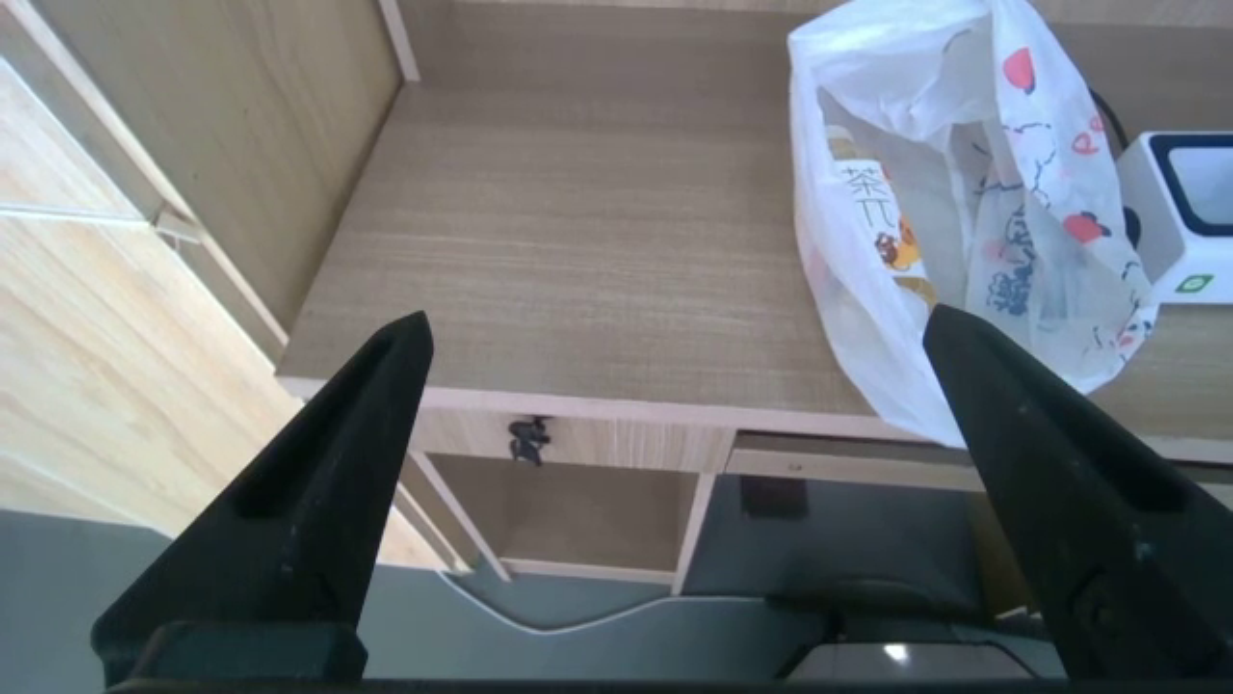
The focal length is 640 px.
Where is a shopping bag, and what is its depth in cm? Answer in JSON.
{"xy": [964, 193], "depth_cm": 51.2}
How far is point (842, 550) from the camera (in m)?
1.07
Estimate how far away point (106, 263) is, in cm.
38.4
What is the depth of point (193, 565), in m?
0.07
